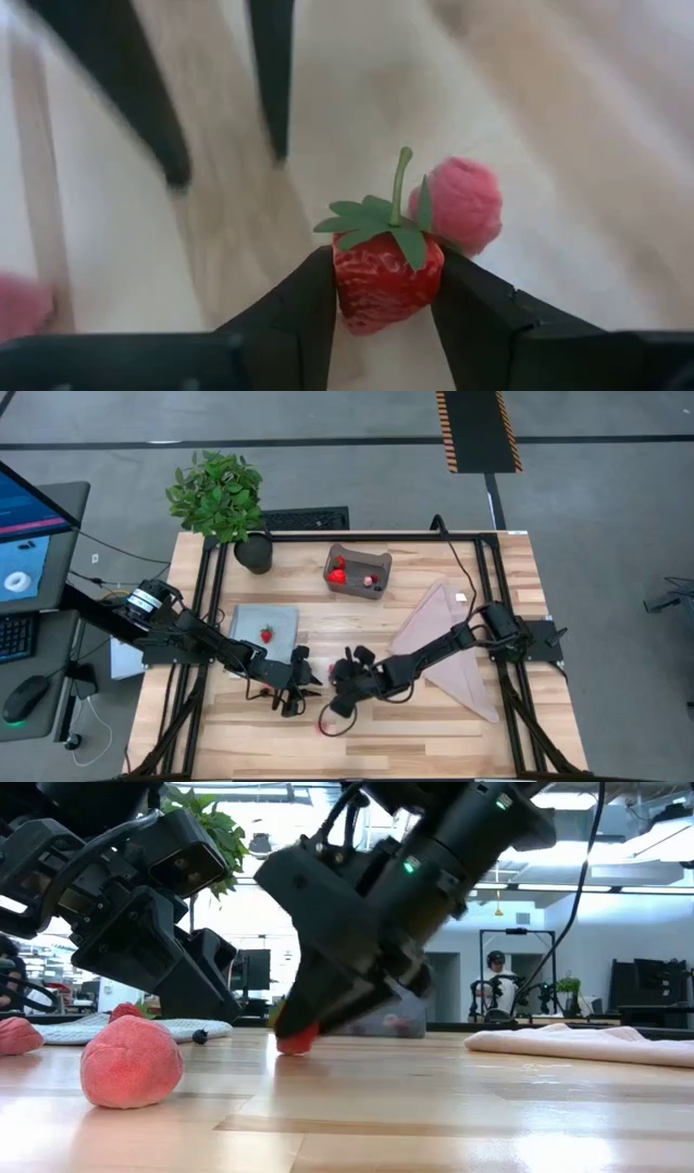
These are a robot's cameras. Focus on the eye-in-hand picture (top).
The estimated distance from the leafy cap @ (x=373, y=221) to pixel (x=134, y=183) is 107 millimetres.
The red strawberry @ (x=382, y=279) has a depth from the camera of 90 millimetres.
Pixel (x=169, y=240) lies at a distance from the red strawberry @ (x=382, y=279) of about 89 millimetres.
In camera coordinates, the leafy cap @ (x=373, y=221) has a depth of 99 millimetres.
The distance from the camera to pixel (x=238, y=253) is 130 millimetres.
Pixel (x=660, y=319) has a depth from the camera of 109 millimetres.
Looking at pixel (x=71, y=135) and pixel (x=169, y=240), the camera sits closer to pixel (x=169, y=240).
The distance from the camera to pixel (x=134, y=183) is 145 millimetres.
